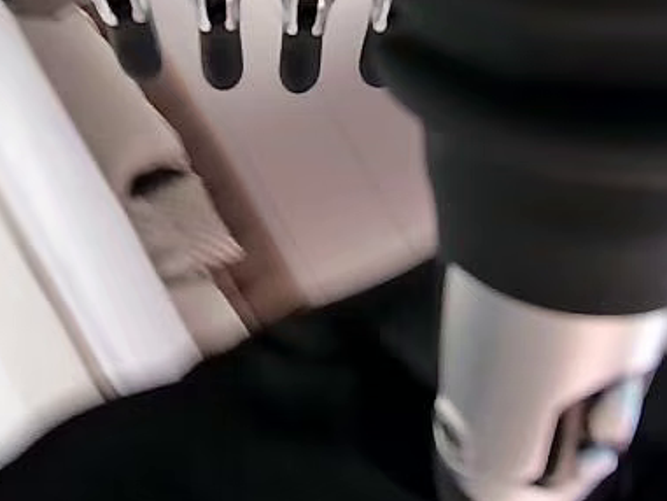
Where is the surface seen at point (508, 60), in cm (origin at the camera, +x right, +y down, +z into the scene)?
(1.9, -2.1, 6.2)

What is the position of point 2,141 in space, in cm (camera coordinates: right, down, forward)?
(-50.4, -16.7, 79.1)

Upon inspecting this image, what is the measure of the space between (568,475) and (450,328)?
0.034 meters

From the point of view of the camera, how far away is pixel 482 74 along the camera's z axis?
6.5 cm

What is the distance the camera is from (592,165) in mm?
62

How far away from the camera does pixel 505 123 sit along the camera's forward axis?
64mm

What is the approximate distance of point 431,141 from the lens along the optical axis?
0.076 m

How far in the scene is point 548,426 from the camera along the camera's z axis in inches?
3.69

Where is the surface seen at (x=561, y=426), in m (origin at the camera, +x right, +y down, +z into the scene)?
(0.037, 0.029, 0.094)

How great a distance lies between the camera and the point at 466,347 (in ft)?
0.304

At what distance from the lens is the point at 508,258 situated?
7.7 cm

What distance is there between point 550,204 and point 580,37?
2.0 cm

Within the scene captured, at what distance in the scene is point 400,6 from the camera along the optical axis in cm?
6.7

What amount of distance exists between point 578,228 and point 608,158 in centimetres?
1.2

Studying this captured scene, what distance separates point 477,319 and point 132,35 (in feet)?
0.424

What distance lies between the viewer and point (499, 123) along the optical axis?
64mm
